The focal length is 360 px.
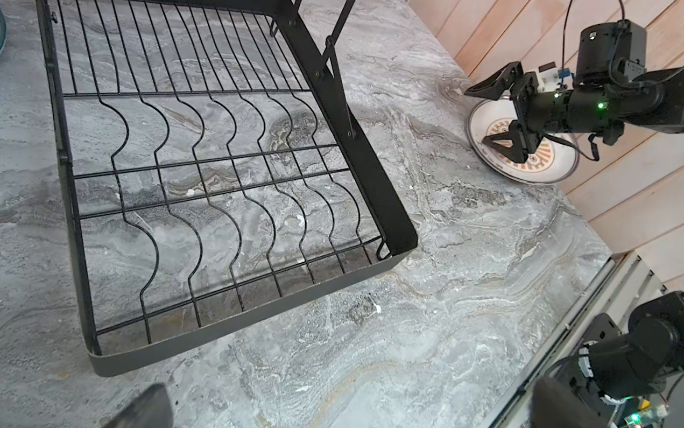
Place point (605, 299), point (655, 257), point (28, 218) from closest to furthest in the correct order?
point (28, 218) → point (605, 299) → point (655, 257)

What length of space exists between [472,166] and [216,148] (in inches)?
15.83

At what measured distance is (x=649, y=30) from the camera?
573 millimetres

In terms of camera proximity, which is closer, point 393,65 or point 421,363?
point 421,363

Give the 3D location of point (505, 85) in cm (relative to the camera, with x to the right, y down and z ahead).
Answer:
(24.0, -17.6, 51.8)

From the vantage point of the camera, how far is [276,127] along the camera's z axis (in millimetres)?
460

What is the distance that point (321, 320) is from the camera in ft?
1.20

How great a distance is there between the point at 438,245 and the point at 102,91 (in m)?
0.42

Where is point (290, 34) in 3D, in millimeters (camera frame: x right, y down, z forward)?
(-75, -242, 513)

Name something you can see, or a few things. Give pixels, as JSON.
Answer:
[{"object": "black wire dish rack", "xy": [207, 167]}]

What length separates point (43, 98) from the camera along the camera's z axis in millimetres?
359

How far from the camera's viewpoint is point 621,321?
0.55 m

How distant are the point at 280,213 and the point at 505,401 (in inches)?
12.35

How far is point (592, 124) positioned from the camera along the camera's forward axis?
18.04 inches

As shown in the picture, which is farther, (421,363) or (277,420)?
(421,363)

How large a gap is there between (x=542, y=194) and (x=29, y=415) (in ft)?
2.30

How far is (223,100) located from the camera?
0.45 m

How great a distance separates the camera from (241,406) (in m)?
0.30
